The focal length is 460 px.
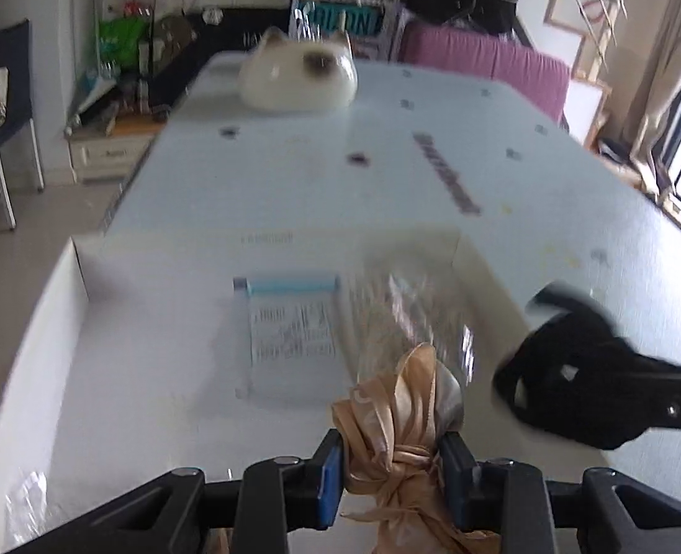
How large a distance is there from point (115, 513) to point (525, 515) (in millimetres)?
79

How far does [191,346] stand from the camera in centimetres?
27.3

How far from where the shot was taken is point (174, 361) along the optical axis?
263mm

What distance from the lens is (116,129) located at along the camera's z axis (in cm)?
188.3

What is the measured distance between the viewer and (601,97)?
6.616ft

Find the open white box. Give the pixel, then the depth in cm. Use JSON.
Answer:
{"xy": [79, 266], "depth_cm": 27.6}

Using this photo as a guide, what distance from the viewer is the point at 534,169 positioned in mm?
600

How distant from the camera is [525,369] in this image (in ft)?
0.571

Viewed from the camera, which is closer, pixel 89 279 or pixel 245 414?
pixel 245 414

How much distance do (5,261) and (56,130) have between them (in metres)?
0.677

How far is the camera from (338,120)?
25.09 inches

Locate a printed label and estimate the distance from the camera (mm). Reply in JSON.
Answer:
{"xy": [289, 340], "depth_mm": 276}

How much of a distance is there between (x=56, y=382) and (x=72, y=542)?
201mm

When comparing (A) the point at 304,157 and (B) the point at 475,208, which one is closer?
(B) the point at 475,208

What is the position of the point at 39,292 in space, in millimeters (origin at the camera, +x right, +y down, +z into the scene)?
(-1054, 20, 1370)

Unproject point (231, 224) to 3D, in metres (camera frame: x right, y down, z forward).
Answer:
(-0.095, -0.047, 0.395)

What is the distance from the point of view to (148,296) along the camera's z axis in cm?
30.0

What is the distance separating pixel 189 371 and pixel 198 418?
0.034 m

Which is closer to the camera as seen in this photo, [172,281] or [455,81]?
[172,281]

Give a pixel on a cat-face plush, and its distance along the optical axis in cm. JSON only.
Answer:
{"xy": [299, 76], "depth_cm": 60.6}
